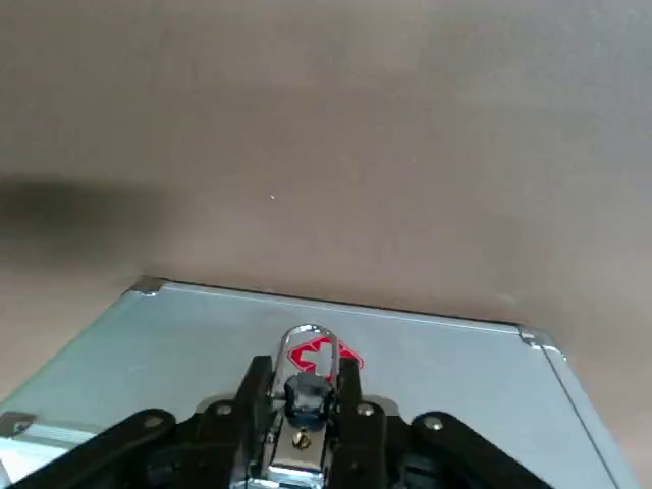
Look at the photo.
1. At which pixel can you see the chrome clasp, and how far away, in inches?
(x=307, y=357), 7.2 in
